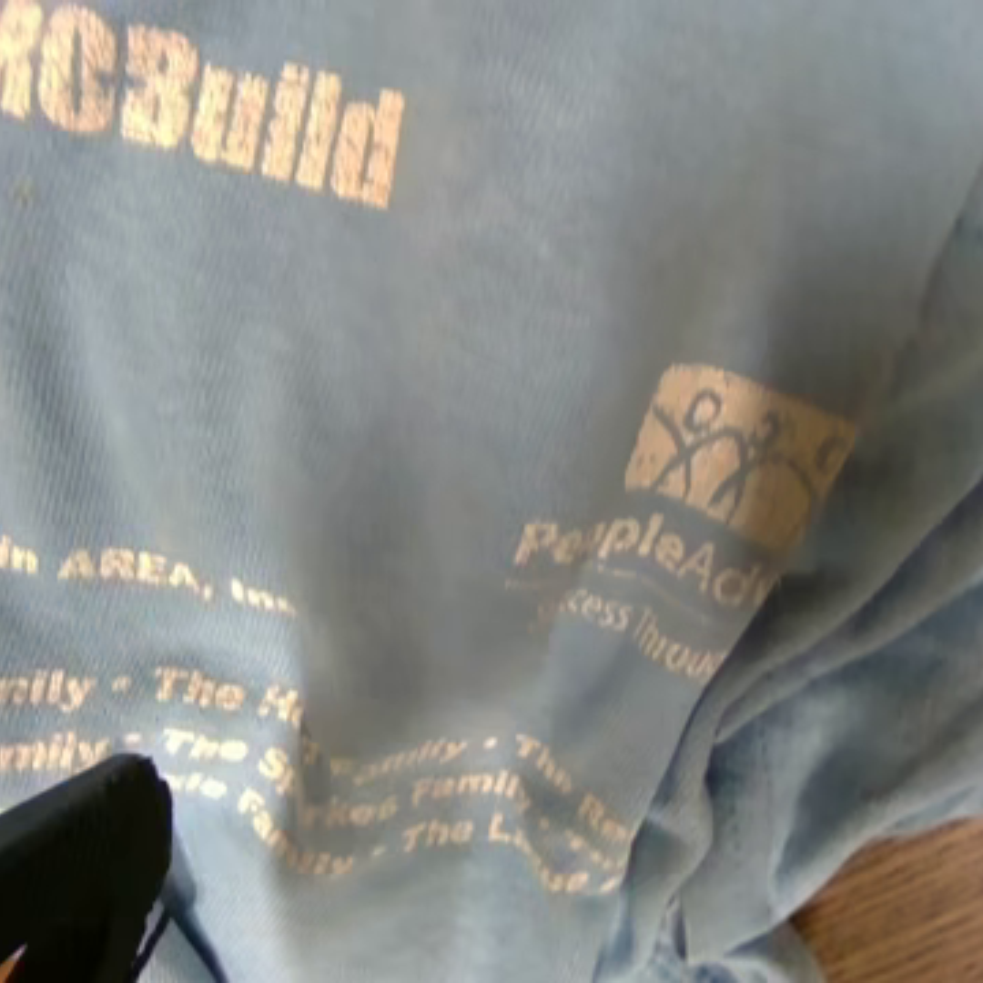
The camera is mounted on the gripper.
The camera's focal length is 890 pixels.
<question>Before grasping the T-shirt at (260, 274), what lateral and vertical alignment move is needed in centimetres?</question>
<answer>4.0 cm to the left / 4.9 cm up.</answer>
<question>Along the gripper's forward direction, how far do the fingertips have left to the T-shirt at (260, 274) in centimetres?</question>
<answer>3.9 cm.</answer>
